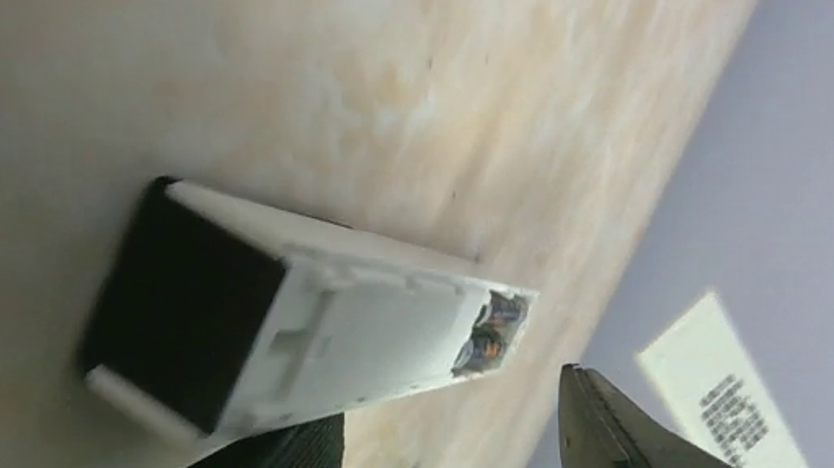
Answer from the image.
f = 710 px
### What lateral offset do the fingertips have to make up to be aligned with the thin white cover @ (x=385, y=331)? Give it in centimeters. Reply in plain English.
It comes to 1.3 cm to the left.

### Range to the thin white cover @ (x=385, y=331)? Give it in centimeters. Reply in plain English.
Close to 12.2 cm.

